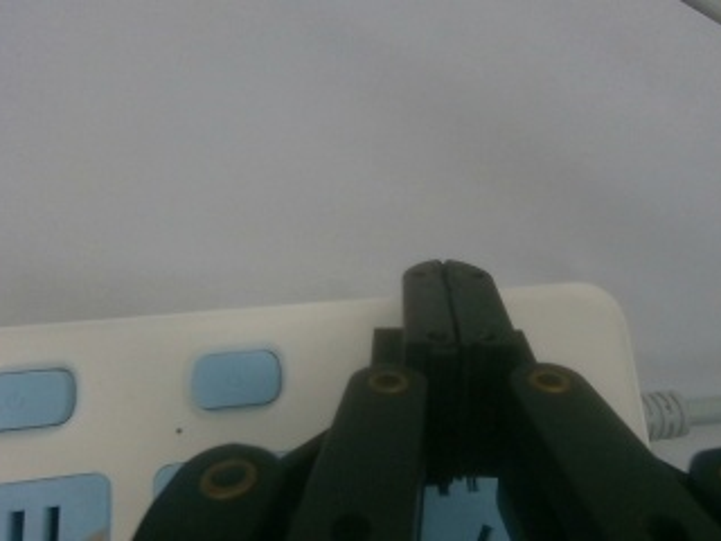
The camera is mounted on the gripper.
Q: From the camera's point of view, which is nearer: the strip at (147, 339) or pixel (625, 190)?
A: The strip at (147, 339).
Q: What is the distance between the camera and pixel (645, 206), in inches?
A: 6 in.
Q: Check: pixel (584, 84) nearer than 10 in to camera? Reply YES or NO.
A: YES.
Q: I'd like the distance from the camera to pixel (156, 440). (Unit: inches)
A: 4 in.
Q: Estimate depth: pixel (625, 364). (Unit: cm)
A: 11 cm.
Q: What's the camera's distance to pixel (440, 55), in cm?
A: 16 cm.
